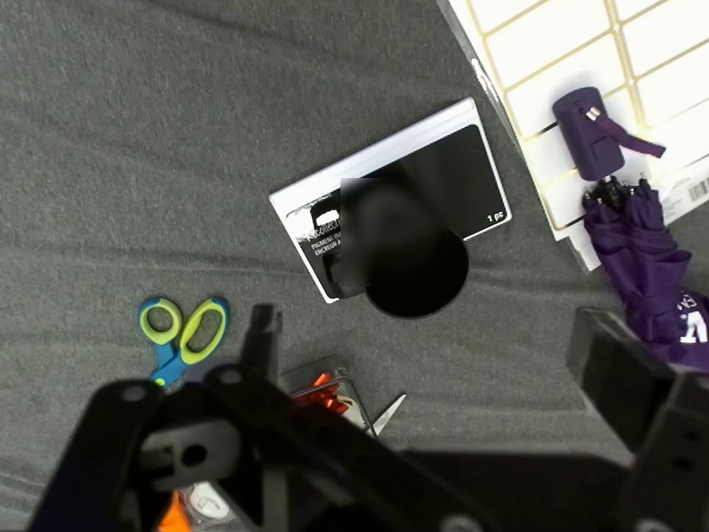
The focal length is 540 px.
Which is the more faraway one, the spot at (x=517, y=417) or the spot at (x=341, y=307)? spot at (x=517, y=417)
The spot at (x=72, y=399) is how far from the spot at (x=341, y=307) (cm)? Just the number. 30.2
depth of the spot at (x=706, y=36)
In cm, please. Just the number. 48.8
Between the spot at (x=72, y=399) and the spot at (x=574, y=366), which is at greater depth? spot at (x=72, y=399)
is the camera less than 100 cm away from the spot at (x=249, y=231)
Write 1 for yes and 0 for no. 1
Depth reading at the spot at (x=557, y=178) (cm)? Just the number. 52.8
The spot at (x=249, y=231) to the spot at (x=517, y=417), how far (cm)? Just the number. 40.0
